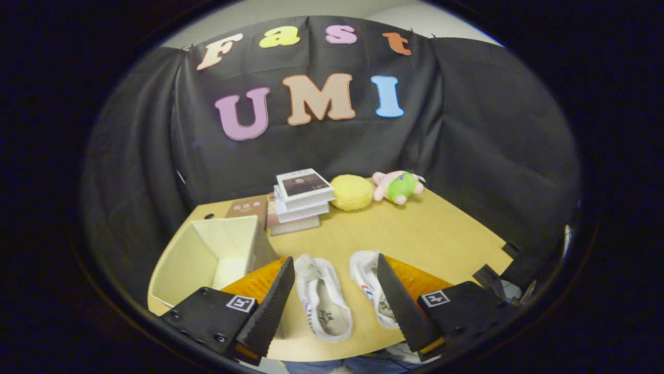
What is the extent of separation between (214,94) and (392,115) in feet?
3.331

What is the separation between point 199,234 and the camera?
30.7 centimetres

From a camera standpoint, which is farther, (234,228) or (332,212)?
(332,212)

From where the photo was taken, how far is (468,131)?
2.369 feet

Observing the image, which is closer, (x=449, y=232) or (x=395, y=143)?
(x=449, y=232)

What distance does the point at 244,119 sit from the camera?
0.700m

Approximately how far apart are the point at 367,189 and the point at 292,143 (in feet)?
1.649

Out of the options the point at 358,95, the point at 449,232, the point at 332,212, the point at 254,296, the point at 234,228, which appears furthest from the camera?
the point at 358,95

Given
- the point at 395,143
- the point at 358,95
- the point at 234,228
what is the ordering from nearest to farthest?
the point at 234,228, the point at 358,95, the point at 395,143

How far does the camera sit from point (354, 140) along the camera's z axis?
2.928ft

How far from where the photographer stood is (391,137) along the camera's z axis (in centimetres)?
90.1

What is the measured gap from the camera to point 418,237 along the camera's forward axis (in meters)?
0.442

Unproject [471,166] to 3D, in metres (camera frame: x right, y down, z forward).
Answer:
(0.828, -0.190, 0.772)

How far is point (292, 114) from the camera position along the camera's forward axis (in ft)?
2.473

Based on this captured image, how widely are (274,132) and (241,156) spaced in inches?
8.97

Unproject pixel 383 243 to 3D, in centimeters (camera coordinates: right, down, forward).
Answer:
(13.5, 15.8, 44.2)

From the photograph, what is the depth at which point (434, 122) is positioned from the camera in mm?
886

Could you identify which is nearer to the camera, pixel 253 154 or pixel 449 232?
pixel 449 232

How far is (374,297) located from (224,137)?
97.1cm

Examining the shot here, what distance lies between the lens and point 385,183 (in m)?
0.644

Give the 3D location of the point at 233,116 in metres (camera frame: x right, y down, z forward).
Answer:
(-0.523, -0.456, 0.669)

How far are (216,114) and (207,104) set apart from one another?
10.5 cm

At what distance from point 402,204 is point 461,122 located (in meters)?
0.791
